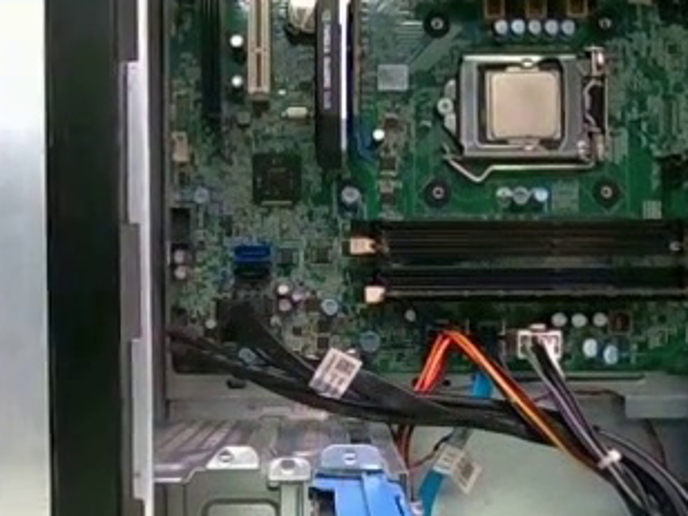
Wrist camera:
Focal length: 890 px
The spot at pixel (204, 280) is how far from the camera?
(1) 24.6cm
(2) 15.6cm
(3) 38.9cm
3
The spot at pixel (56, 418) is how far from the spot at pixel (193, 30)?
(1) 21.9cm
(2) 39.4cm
1
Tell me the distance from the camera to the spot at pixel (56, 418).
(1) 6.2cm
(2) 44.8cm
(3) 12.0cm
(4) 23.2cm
4
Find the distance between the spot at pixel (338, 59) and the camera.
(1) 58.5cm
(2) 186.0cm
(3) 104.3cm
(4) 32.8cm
4
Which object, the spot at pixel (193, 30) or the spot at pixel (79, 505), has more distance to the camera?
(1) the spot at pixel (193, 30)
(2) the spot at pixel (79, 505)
1
